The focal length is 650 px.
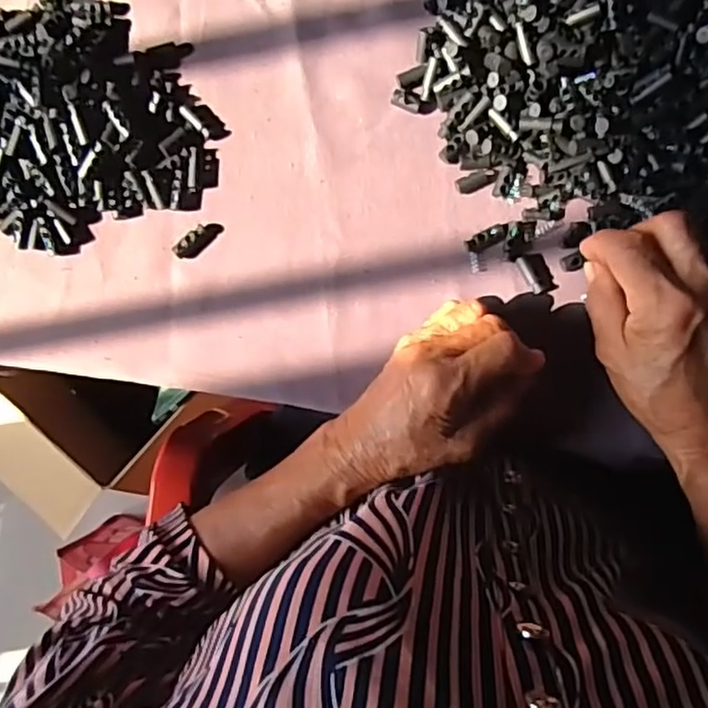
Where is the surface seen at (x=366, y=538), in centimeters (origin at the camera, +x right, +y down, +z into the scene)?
(0.5, 8.0, 28.2)

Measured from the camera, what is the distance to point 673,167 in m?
0.367

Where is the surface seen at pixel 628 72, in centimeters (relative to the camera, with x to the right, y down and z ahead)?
(15.7, -16.1, 37.1)

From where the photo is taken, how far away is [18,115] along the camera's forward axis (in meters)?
0.389

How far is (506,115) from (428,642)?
289 mm

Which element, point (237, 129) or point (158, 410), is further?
point (158, 410)

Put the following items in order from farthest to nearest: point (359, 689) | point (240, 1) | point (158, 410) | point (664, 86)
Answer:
1. point (158, 410)
2. point (240, 1)
3. point (664, 86)
4. point (359, 689)

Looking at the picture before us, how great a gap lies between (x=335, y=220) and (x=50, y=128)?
0.580ft

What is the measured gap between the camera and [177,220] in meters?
0.404

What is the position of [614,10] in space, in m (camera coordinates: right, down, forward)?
(0.143, -0.189, 0.357)

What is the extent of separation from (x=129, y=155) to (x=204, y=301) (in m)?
0.097

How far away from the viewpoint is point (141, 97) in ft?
1.287

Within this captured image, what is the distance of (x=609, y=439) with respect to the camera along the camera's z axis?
39.4 cm

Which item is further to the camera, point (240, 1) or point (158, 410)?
point (158, 410)

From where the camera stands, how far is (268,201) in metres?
0.405

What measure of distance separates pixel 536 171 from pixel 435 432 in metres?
0.174

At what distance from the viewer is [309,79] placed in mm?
399

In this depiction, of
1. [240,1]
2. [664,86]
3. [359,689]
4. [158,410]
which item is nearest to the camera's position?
[359,689]

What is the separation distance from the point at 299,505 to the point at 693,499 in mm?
210

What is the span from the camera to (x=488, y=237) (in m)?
0.388

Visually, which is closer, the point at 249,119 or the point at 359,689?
the point at 359,689

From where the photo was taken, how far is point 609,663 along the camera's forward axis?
24.0 cm

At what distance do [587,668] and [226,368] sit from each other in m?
0.258
